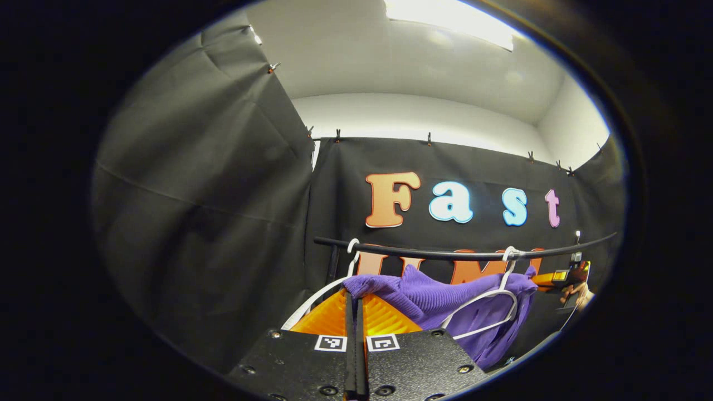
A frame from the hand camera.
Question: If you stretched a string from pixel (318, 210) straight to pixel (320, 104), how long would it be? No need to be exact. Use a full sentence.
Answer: The segment joining pixel (318, 210) and pixel (320, 104) has a length of 192 cm.

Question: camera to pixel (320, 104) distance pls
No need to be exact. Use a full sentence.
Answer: By my estimate, pixel (320, 104) is 199 cm from the camera.

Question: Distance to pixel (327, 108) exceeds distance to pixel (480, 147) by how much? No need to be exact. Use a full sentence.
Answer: Pixel (327, 108) is more remote from the camera than pixel (480, 147) by 110 cm.

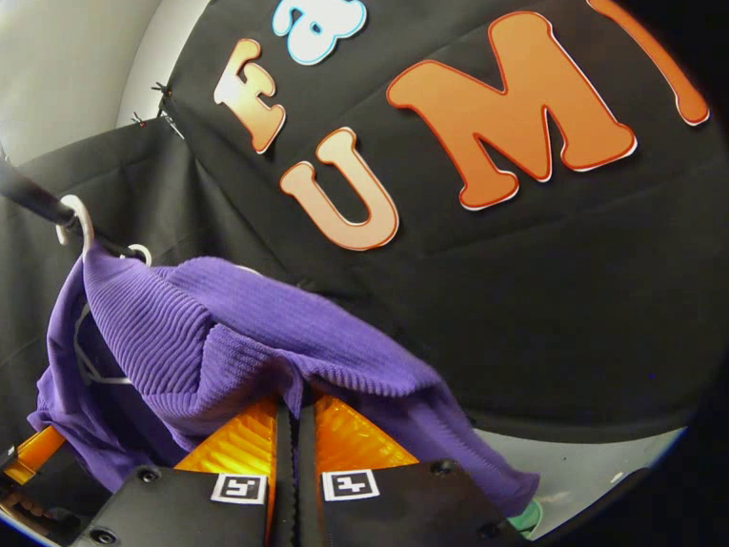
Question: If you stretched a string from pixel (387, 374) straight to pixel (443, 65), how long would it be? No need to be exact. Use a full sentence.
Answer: The segment joining pixel (387, 374) and pixel (443, 65) has a length of 54 cm.

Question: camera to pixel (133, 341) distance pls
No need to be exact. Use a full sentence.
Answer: By my estimate, pixel (133, 341) is 12 cm from the camera.

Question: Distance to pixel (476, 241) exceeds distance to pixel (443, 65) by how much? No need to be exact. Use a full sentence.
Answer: Pixel (476, 241) is more remote from the camera than pixel (443, 65) by 20 cm.

